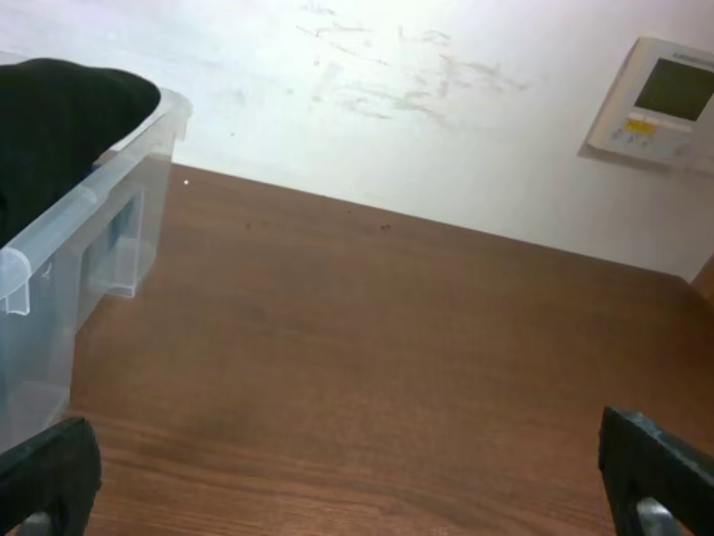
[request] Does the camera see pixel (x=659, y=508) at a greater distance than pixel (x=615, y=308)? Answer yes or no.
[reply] no
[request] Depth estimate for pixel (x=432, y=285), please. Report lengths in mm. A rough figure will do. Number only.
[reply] 496
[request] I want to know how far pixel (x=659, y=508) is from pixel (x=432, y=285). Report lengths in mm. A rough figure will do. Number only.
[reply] 418
